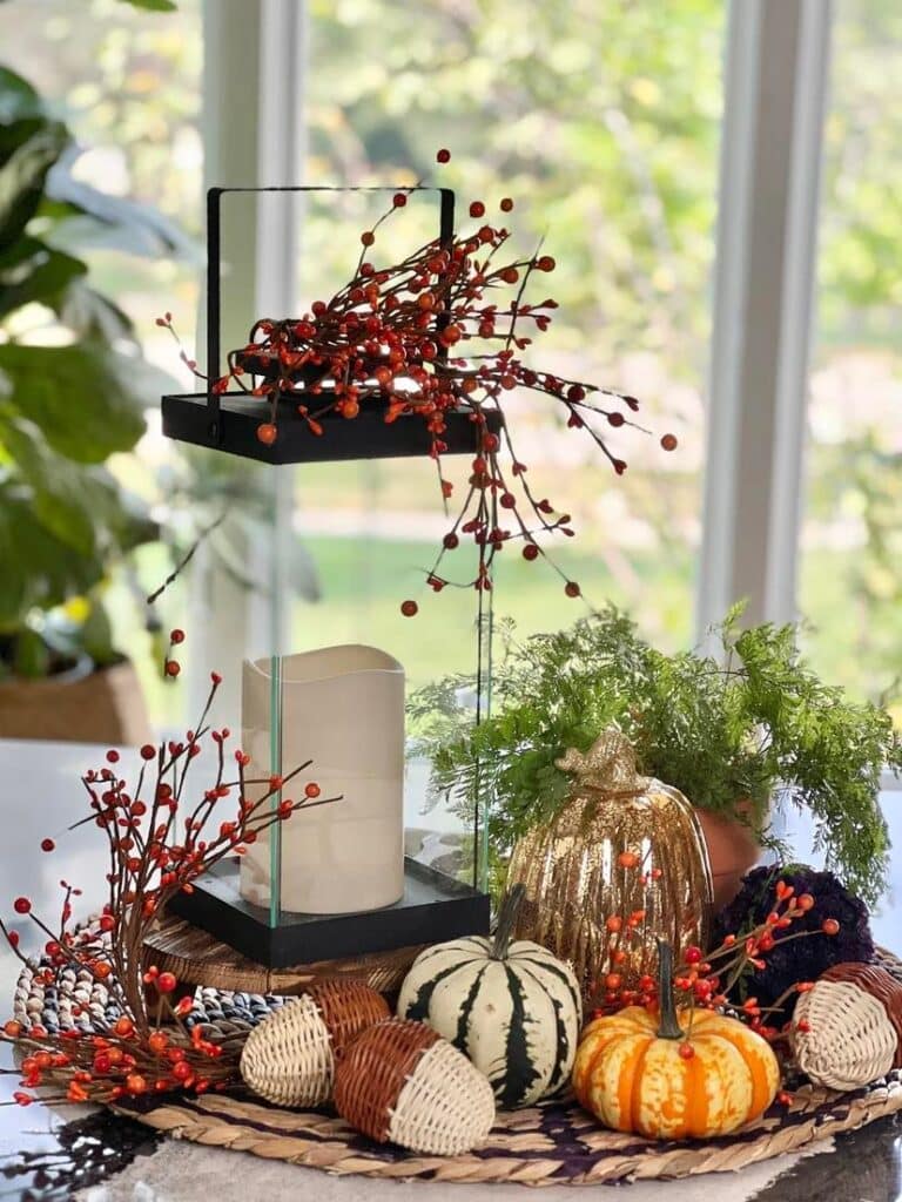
> Grasp planning: width of the gold glitter pumpkin at (613, 871)? Reply in plain English.
Looks like 0.11 m.
> Does a 0.067 m opening suffice to grasp the glass lantern across its width? True or false?
False
> would the orange pumpkin at (672, 1069) be more than 0.2 m across
True or false?
False
> Looking at the white pillar candle at (347, 765), how wide is it? Reply in plain English.
roughly 0.08 m
